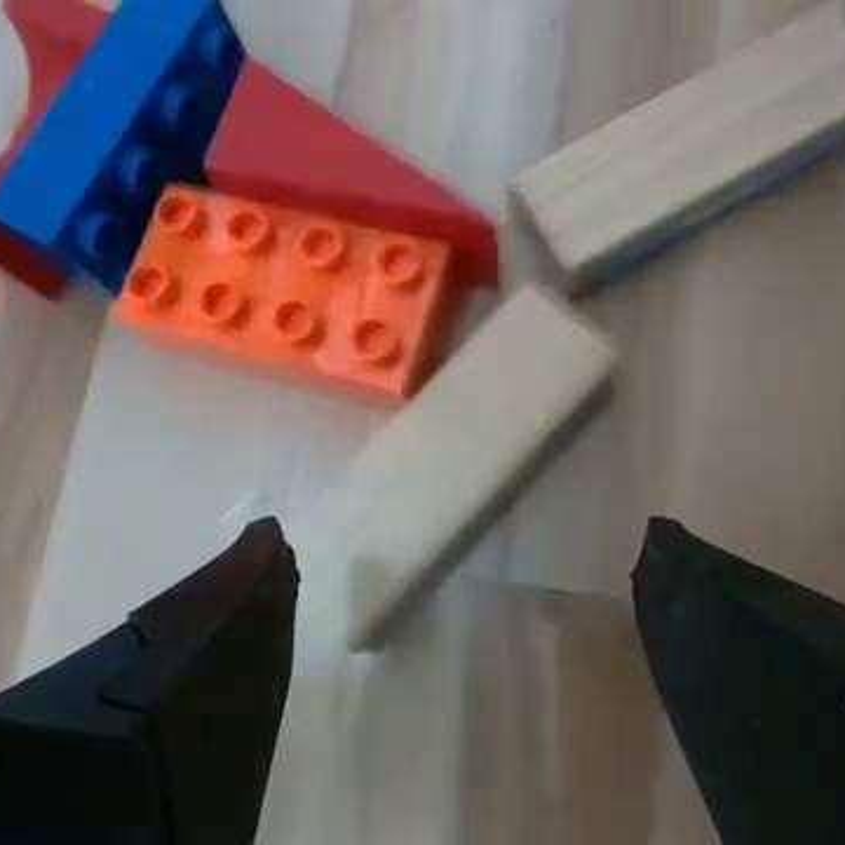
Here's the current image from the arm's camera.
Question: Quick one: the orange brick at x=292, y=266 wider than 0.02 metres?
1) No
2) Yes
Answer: 2)

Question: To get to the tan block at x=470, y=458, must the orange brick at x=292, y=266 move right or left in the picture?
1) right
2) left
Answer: 1)

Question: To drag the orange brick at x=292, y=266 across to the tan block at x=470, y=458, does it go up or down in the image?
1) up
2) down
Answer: 2)

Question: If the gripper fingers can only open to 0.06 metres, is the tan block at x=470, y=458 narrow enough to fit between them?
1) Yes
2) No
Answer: 1)

